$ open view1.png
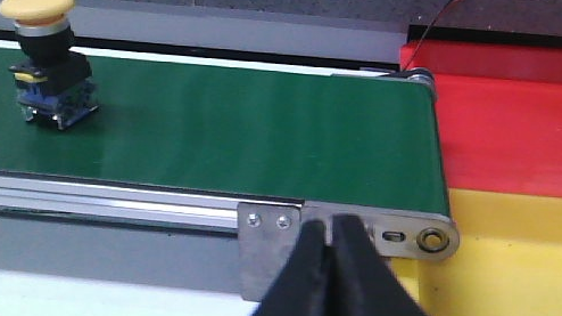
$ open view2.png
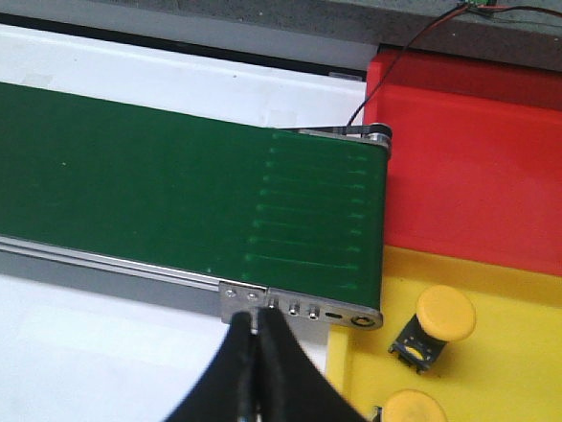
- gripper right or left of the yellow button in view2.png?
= left
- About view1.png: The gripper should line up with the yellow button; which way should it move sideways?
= left
